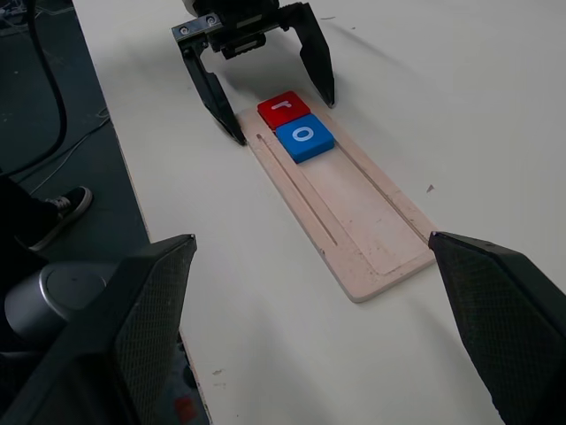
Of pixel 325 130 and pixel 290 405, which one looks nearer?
pixel 290 405

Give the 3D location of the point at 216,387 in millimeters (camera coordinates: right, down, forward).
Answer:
(-28, 78, 153)

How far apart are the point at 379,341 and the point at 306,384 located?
0.124ft

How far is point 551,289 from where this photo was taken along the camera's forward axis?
0.218 feet

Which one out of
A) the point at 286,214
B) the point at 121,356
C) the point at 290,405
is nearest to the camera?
the point at 121,356

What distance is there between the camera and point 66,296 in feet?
1.118

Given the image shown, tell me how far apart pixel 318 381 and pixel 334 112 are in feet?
0.591

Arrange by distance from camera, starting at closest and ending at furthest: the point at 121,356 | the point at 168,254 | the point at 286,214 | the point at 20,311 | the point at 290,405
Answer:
1. the point at 121,356
2. the point at 168,254
3. the point at 290,405
4. the point at 286,214
5. the point at 20,311

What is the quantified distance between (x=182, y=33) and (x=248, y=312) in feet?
0.631

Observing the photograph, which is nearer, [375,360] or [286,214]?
[375,360]

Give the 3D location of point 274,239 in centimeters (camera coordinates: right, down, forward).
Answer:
(-0.2, 1.5, 19.4)

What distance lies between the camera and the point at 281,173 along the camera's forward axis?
223 millimetres

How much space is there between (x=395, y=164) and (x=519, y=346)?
6.35 inches

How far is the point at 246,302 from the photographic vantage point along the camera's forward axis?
174 mm

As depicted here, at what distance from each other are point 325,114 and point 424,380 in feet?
0.590

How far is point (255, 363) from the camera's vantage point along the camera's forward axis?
0.514 ft

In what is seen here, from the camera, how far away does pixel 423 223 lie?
0.187m

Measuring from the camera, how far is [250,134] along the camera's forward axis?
24.8 cm

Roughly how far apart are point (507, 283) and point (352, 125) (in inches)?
7.35

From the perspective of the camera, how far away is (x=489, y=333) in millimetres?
75

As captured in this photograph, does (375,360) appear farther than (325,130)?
No

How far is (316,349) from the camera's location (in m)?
0.157

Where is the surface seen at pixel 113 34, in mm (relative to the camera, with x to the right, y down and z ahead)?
(-178, -191, 372)
